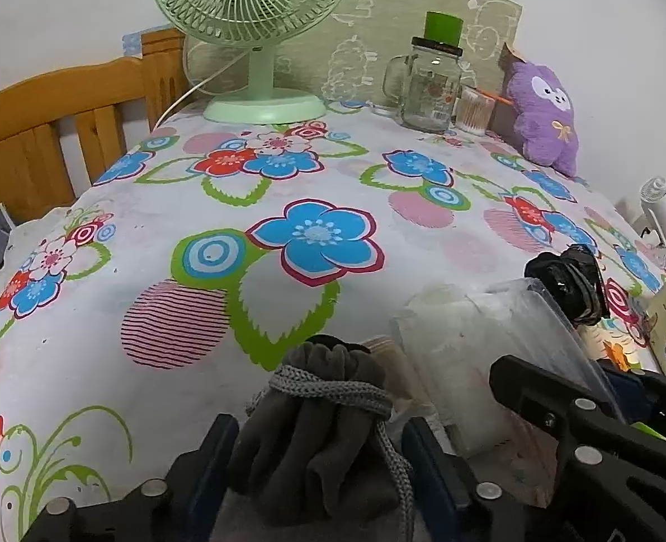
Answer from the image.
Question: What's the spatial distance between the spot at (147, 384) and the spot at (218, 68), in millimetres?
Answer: 566 millimeters.

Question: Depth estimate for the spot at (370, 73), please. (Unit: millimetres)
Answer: 529 millimeters.

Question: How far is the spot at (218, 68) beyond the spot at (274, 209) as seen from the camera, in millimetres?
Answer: 262 millimeters.

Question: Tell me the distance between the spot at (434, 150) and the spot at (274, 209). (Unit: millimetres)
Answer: 252 millimeters.

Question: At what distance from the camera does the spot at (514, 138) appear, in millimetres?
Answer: 523 millimeters.

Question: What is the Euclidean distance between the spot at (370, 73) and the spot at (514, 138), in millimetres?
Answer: 271 millimeters.

